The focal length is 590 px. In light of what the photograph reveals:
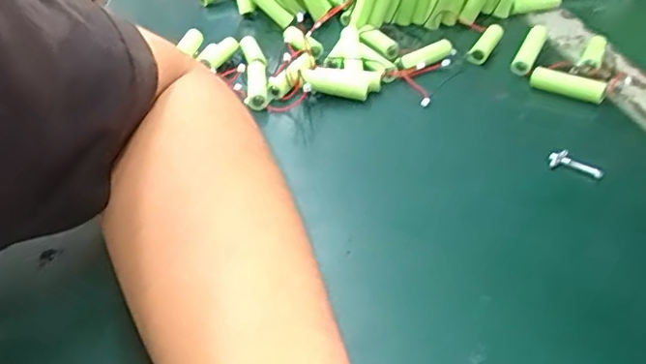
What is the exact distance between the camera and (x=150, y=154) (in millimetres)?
255

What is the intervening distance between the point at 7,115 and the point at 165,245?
0.239 feet

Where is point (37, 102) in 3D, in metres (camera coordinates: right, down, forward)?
(-0.105, -0.029, 0.216)

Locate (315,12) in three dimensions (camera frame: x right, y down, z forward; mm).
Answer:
(-7, -154, 534)

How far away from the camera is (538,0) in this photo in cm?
57.8

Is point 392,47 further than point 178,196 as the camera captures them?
Yes

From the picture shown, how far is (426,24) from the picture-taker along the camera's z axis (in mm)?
520

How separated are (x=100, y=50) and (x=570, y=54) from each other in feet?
1.311

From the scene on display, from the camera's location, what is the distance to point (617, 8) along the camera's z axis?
66.2 cm

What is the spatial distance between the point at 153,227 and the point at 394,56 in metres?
0.288

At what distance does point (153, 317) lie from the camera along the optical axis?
0.220m

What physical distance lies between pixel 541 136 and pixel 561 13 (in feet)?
0.780

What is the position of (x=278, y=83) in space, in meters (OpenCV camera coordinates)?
(-0.032, -0.070, 0.422)

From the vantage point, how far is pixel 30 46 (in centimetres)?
21.3

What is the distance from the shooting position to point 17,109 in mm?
212

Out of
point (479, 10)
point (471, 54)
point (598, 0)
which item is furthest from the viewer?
point (598, 0)

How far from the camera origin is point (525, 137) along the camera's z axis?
384 mm

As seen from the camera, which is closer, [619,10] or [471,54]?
[471,54]

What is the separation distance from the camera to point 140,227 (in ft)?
0.783

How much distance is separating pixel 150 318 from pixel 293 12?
376 millimetres

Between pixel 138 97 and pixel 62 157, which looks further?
pixel 138 97

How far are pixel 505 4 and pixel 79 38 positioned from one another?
43.5 centimetres

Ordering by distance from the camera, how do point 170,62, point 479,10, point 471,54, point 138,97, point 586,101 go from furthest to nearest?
1. point 479,10
2. point 471,54
3. point 586,101
4. point 170,62
5. point 138,97
